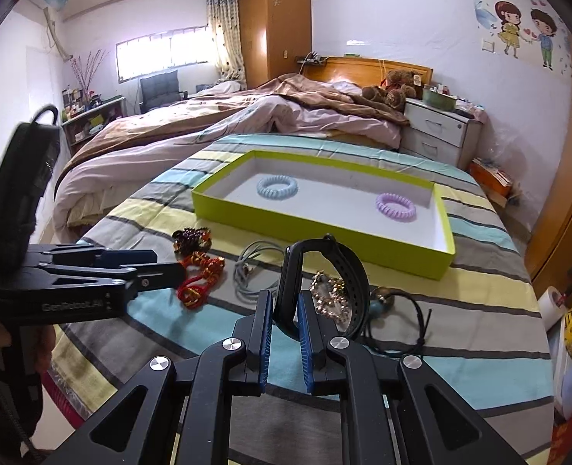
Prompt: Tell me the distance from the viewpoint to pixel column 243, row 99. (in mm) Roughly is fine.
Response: Pixel column 243, row 99 sits about 1573 mm away.

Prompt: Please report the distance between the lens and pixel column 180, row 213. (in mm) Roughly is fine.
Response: 275 mm, roughly.

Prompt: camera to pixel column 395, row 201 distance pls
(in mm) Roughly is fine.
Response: 289 mm or so.

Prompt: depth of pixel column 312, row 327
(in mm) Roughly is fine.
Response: It's about 88 mm away.

